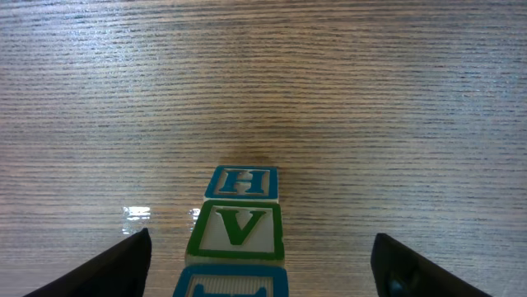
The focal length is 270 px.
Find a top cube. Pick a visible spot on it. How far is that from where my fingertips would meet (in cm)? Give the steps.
Where the fingertips would meet: pixel (260, 245), depth ≈ 9.5 cm
Top cube: pixel (240, 182), depth ≈ 11.1 cm
Ahead = object depth − fingertip depth = 11.1 − 9.5 = 1.6 cm
Right of the fingertips ≈ -0.8 cm
Down from the fingertips ≈ -2.0 cm
Distance = √(ahead² + right² + down²) = √(1.6² + (-0.8)² + (-2.0)²) = 2.7 cm
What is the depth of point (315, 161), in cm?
13.1
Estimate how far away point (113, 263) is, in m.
0.071
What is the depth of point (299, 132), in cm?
12.6
